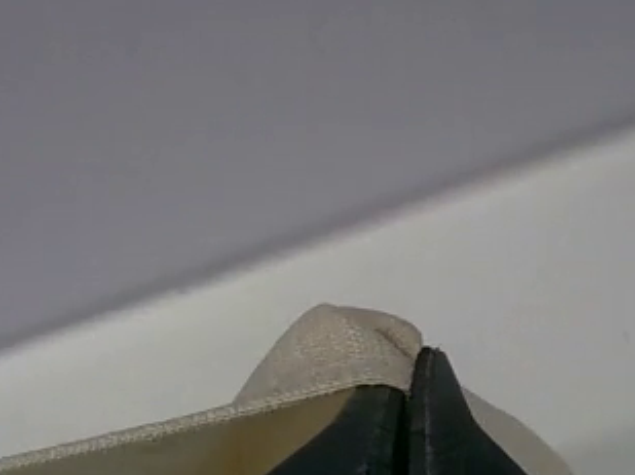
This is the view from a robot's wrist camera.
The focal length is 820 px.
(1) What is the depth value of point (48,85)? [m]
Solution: About 0.425 m
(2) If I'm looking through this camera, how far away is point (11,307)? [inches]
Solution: About 23.1 in
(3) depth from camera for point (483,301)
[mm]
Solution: About 527 mm
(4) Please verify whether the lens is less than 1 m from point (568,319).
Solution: Yes
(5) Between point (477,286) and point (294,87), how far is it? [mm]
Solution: About 182 mm
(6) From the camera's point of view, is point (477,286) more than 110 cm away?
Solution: No
